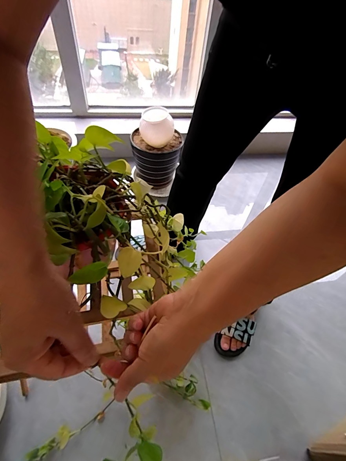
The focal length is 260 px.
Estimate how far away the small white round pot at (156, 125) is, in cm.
106.3
